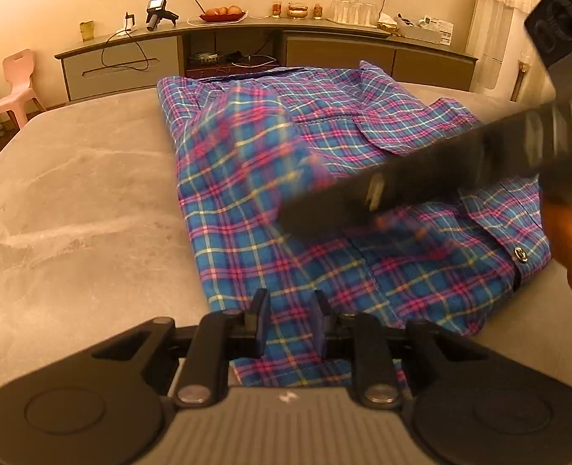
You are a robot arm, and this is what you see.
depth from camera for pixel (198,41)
141.3 cm
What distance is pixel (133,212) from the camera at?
21.4 cm
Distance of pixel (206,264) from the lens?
16.8 cm
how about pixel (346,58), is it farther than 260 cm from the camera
no
